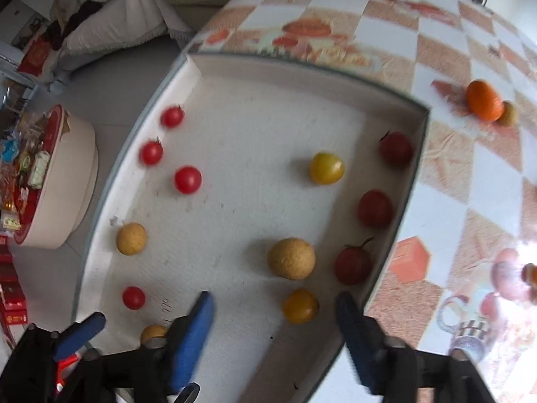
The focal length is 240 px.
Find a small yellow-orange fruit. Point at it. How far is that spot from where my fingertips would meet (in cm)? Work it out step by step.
Where the fingertips would meet: at (276, 301), depth ≈ 12.9 cm
Small yellow-orange fruit: at (301, 305), depth ≈ 14.1 cm
Ahead = object depth - fingertip depth = 14.1 - 12.9 = 1.2 cm
Right of the fingertips ≈ 1.5 cm
Down from the fingertips ≈ 0.6 cm
Straight-line distance = √(ahead² + right² + down²) = √(1.2² + 1.5² + 0.6²) = 2.0 cm
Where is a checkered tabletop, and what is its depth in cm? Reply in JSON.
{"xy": [468, 188], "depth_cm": 13.5}
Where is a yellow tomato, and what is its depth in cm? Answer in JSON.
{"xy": [326, 168], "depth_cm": 13.9}
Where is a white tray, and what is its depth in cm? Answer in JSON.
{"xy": [307, 76], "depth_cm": 14.7}
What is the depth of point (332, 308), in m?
0.147
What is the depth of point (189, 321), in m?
0.088
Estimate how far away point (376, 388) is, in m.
0.061
